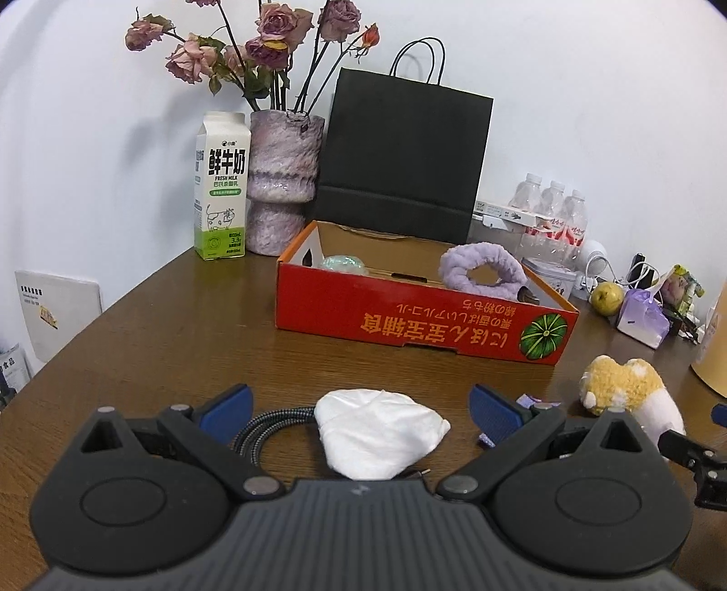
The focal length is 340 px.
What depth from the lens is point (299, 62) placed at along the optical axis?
1.713ft

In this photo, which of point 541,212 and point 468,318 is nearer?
point 468,318

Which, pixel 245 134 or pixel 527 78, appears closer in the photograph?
pixel 245 134

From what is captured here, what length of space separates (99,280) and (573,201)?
3.771 ft

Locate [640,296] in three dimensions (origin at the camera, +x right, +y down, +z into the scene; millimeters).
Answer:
(518, -12, 472)

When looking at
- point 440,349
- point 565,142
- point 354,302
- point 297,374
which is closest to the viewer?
point 297,374

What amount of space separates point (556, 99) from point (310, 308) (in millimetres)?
680

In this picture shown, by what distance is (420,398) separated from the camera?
27.7 centimetres

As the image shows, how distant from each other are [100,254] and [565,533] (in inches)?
36.79

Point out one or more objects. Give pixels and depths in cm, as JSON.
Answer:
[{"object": "red box", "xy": [423, 318], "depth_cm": 33.1}, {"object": "table", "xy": [182, 328], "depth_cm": 31.4}]

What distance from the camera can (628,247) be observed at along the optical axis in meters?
0.679

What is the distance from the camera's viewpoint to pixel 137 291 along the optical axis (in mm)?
368

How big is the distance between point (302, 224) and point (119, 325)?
35.2cm

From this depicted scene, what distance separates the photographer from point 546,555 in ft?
0.118

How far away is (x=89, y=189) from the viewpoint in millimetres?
587

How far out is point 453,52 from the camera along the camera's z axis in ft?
1.687

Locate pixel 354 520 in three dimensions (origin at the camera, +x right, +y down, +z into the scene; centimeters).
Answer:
(-0.1, 3.7, 4.9)

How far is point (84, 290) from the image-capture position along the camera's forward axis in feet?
2.229
